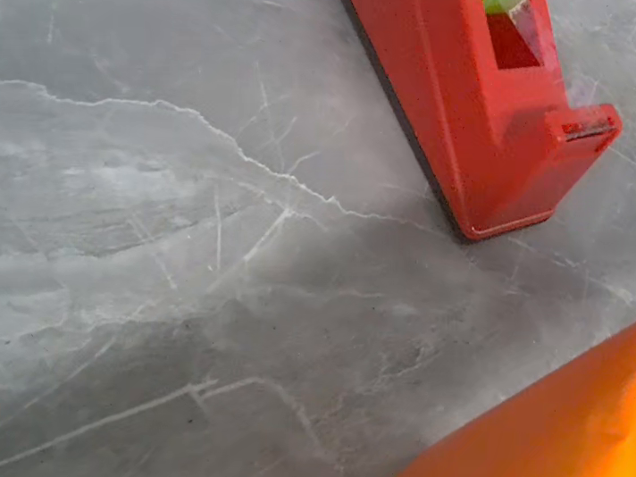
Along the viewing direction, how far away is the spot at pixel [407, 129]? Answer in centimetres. I'd say 28.2cm.
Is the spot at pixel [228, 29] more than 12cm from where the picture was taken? Yep.
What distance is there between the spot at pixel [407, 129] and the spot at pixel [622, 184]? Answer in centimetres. 13.4cm
